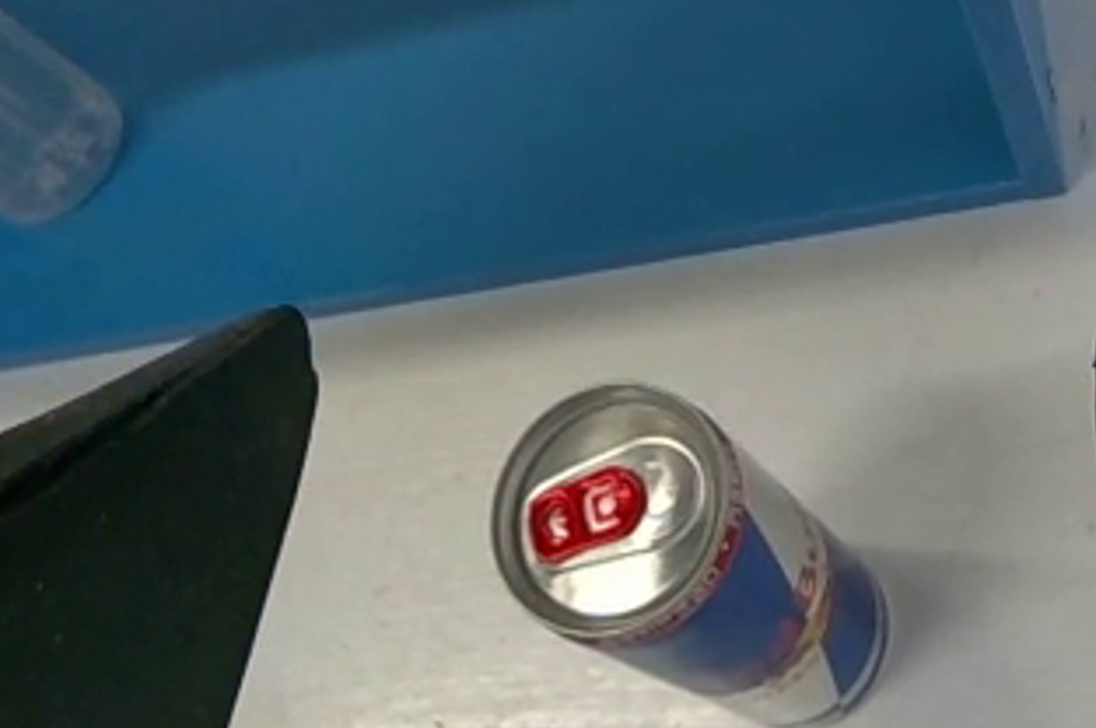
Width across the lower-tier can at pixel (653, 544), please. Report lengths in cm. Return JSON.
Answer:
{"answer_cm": 4.6}
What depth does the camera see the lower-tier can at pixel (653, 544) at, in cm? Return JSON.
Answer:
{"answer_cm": 26.6}
